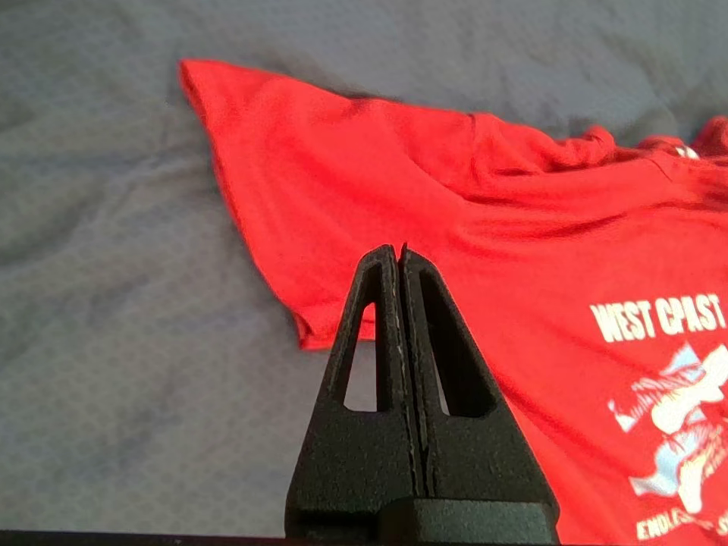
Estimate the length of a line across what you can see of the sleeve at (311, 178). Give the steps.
Physical size ≈ 11.7 cm
Opposite edges: (285, 305), (329, 92)
Apparent size = √((329 - 285)² + (305 - 92)²) = 217 px
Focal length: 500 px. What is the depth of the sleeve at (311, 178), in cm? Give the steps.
Distance = focal length · physical size / apparent size = 500 · 11.7 / 217 = 27.0 cm
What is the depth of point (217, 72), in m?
0.234
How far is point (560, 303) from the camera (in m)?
0.314
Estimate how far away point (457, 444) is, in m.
0.076
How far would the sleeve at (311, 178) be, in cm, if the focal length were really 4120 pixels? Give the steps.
Distance = focal length · physical size / apparent size = 4120 · 11.7 / 217 = 222.1 cm
